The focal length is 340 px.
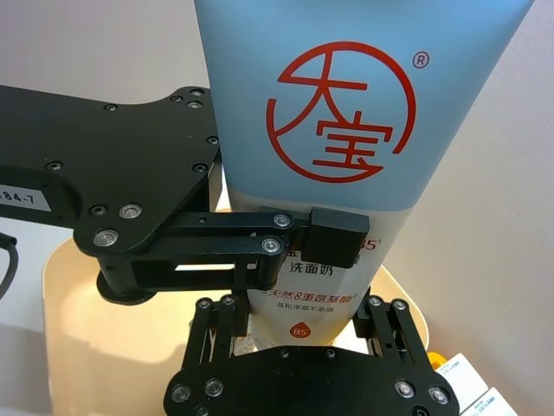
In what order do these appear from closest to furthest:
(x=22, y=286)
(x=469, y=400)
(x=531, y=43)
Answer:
(x=531, y=43) < (x=469, y=400) < (x=22, y=286)

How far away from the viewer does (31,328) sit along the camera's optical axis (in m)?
0.334

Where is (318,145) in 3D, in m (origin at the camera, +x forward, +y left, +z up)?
(0.095, -0.011, 0.018)

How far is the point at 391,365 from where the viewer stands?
117mm

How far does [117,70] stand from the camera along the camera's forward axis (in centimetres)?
53.0

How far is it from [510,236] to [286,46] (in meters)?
0.297

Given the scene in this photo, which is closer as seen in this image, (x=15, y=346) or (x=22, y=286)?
(x=15, y=346)

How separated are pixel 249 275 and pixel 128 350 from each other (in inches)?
11.82

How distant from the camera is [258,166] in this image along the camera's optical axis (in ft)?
0.336

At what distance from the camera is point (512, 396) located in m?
0.307

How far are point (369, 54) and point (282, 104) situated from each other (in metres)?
0.024

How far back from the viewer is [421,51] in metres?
0.077

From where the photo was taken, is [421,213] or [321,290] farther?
[421,213]

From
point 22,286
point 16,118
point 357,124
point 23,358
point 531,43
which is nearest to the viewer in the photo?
point 357,124

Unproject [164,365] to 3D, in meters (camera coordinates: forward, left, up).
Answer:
(0.343, 0.115, -0.160)

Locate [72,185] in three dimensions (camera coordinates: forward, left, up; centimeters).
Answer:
(10.0, 6.1, 0.7)

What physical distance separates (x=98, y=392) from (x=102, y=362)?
0.091 ft

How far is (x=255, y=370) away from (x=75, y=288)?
1.092ft

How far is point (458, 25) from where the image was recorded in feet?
0.242

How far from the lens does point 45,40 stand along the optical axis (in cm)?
49.9

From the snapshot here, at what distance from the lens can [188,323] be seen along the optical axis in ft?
1.251

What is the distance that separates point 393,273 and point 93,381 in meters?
0.338
